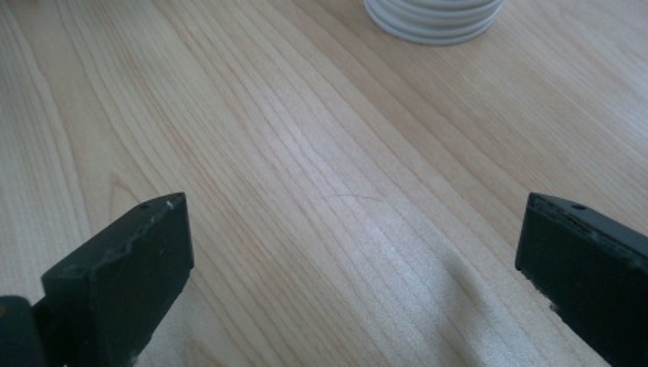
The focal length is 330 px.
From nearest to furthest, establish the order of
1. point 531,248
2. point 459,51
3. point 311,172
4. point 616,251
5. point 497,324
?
1. point 616,251
2. point 531,248
3. point 497,324
4. point 311,172
5. point 459,51

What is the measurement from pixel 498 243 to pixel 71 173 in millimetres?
172

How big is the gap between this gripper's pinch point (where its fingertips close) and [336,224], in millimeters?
16

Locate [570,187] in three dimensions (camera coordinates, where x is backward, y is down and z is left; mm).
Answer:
(-131, 2, -98)

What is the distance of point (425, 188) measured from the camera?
0.132 metres

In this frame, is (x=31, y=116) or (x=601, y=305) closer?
(x=601, y=305)

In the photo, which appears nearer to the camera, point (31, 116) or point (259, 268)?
point (259, 268)

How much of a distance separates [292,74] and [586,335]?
14.2 centimetres

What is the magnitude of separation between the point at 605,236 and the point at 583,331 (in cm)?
2.2

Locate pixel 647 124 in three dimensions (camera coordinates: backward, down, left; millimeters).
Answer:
(-144, -25, -141)

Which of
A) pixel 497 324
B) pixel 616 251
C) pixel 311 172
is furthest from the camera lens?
pixel 311 172

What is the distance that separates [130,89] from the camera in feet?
0.518

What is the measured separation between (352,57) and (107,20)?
0.136m

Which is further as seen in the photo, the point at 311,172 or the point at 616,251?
the point at 311,172

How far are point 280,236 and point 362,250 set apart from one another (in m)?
0.031

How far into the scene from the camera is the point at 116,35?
6.89 inches

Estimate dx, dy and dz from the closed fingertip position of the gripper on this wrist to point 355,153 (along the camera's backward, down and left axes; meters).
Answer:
(-0.027, -0.019, -0.005)

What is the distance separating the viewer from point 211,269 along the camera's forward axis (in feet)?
0.389

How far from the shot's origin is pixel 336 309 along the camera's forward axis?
0.367ft

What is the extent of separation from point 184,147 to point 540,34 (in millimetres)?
184

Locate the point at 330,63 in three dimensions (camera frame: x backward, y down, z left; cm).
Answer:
(-16.3, -5.9, -0.4)

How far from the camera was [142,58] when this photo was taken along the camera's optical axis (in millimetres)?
167

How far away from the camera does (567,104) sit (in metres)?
0.149

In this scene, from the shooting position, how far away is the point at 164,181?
135mm

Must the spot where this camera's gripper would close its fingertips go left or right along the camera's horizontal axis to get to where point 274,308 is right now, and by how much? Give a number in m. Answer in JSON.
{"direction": "left", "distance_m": 0.025}

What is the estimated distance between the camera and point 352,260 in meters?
0.119

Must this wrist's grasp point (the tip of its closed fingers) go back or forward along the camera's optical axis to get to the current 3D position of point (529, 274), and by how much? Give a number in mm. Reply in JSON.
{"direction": "back", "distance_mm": 27}
